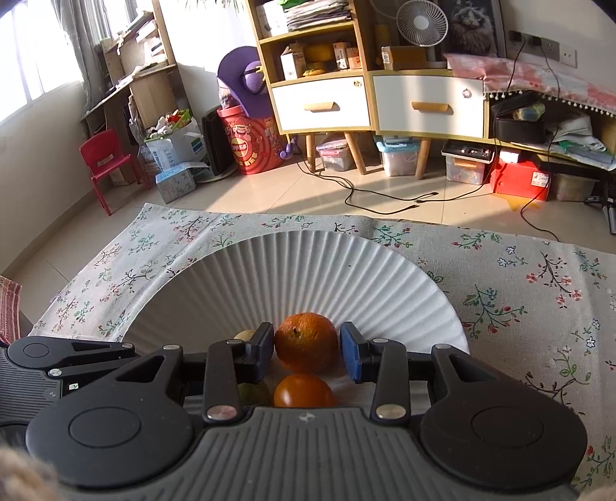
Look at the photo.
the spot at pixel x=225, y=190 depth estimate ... 46.6 in
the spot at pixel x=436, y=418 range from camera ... 1.9 in
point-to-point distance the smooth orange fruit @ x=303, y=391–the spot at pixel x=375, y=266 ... 3.4 in
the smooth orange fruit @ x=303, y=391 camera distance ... 4.9 in
